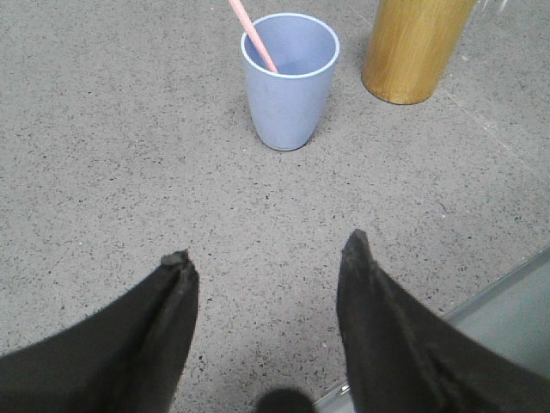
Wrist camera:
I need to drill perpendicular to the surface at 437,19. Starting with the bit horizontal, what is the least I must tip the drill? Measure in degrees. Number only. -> 1
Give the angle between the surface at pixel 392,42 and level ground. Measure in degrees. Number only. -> 89
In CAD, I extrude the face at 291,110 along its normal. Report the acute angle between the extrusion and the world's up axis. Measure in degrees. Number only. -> 82
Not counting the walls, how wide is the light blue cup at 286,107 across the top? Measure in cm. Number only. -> 7.2
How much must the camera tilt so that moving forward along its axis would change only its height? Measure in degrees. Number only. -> 32
